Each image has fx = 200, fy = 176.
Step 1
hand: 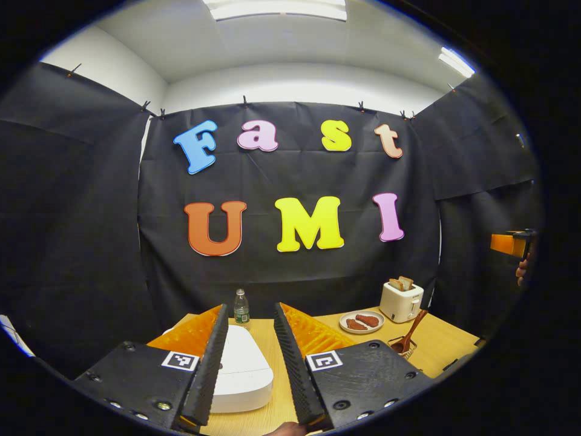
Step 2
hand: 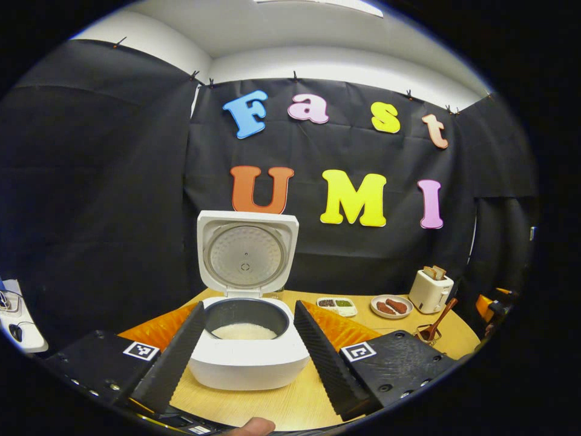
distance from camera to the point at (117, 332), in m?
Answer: 0.463
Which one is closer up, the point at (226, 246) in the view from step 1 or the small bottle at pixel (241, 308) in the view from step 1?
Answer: small bottle at pixel (241, 308) in the view from step 1
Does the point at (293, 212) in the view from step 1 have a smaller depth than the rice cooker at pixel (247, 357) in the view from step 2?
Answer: no
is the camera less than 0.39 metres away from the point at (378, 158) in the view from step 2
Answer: no
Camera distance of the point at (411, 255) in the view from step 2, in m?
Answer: 0.899
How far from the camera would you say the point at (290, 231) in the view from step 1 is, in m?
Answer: 0.953
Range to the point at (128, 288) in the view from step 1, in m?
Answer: 0.613
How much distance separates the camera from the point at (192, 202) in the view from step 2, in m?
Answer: 0.889
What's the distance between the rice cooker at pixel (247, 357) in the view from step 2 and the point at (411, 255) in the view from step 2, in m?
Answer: 1.007
